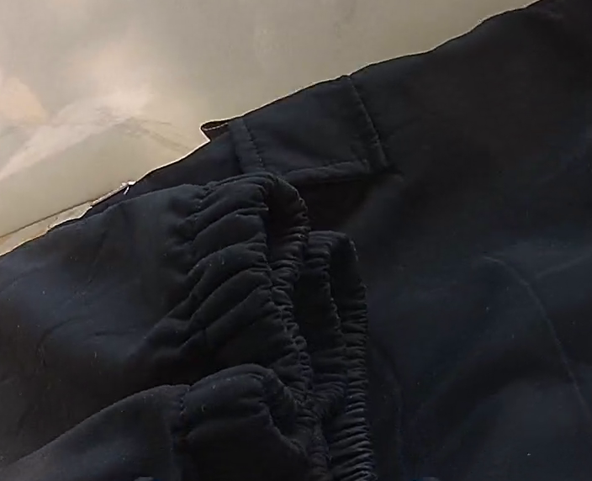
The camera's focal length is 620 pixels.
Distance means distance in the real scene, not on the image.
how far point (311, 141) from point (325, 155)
0.4 inches
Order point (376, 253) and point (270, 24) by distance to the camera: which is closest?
point (376, 253)
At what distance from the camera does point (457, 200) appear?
10.6 inches
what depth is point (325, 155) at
11.6 inches
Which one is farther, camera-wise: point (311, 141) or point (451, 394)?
point (311, 141)
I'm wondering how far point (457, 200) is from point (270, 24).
11.2 inches
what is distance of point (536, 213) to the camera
9.6 inches
